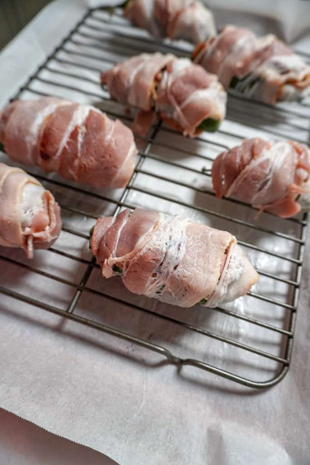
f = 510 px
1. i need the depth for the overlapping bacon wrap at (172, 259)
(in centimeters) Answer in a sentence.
The z-distance from the camera to the overlapping bacon wrap at (172, 259) is 26.8 cm.
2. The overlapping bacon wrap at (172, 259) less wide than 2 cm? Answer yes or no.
no
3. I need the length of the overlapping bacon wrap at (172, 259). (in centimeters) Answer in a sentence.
The longest visible dimension of the overlapping bacon wrap at (172, 259) is 9.0 cm.
